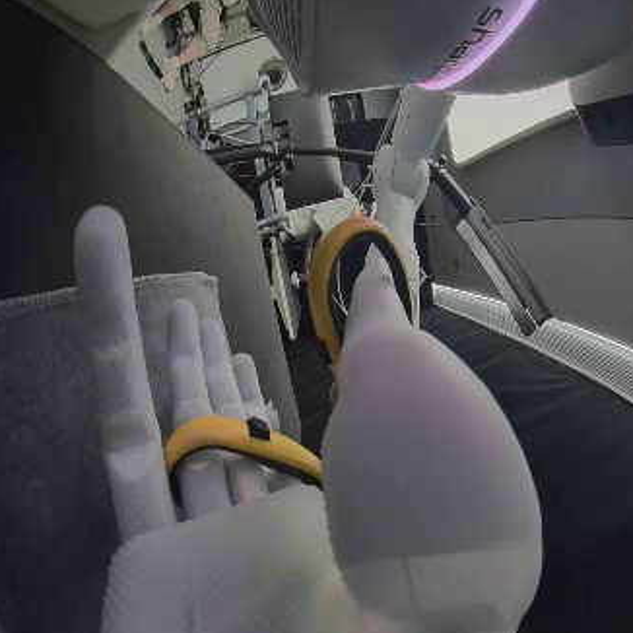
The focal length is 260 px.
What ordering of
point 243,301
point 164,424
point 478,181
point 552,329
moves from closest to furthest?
point 164,424
point 243,301
point 552,329
point 478,181

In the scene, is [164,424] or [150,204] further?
[150,204]

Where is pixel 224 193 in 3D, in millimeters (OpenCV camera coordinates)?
(-166, -183, 447)

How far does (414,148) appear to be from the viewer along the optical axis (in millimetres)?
486

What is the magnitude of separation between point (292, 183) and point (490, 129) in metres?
1.500

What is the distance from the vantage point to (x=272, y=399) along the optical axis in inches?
21.52

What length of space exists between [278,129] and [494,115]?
150.9 centimetres

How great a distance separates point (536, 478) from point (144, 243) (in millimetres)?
1302

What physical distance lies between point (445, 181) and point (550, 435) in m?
1.051

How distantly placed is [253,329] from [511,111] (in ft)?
6.532

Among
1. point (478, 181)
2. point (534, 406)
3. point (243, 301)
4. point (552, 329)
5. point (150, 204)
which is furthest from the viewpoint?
point (478, 181)

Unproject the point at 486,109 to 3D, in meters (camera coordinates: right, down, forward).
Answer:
(1.231, -1.293, 1.521)

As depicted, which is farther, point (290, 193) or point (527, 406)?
point (290, 193)

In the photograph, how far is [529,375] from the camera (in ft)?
4.206

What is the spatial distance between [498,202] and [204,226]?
2124 millimetres

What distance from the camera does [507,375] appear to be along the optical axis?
1359 millimetres

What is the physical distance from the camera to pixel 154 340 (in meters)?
0.179

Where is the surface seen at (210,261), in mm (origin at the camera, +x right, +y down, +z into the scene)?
(-144, -63, 341)

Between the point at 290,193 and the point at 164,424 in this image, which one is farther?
the point at 290,193

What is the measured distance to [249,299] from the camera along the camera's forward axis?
1.695 ft

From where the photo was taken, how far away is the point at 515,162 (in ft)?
4.600

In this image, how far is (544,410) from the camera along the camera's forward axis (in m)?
1.011

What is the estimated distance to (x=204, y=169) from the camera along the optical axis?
0.362 m
